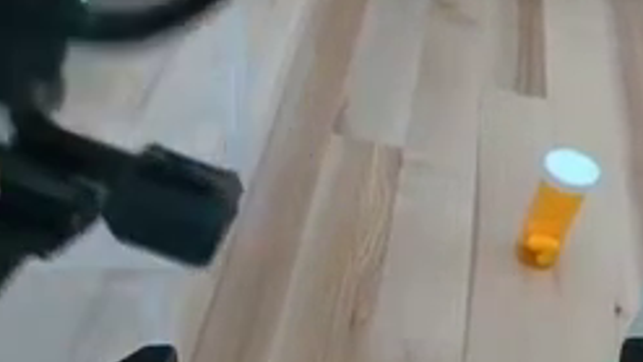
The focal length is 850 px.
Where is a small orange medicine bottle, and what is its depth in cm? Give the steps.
Location: (566, 167)
Edges: (540, 265), (577, 151)
Apparent size = √((577 - 540)² + (265 - 151)²) = 120 px
True size ≈ 6.4 cm
Distance from the camera = focal length × true size / apparent size = 850 × 6.4 / 120 = 45.3 cm
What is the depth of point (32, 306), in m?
0.392
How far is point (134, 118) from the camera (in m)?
0.499
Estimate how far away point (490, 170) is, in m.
0.504
